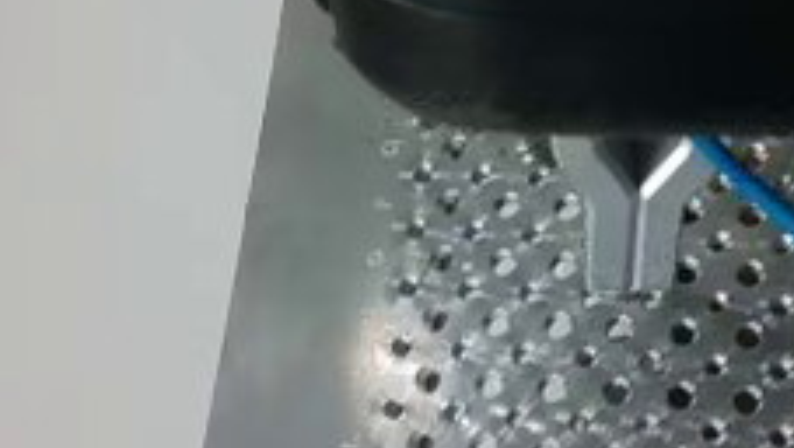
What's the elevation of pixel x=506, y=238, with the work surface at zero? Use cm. 0.0
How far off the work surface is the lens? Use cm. 32.9
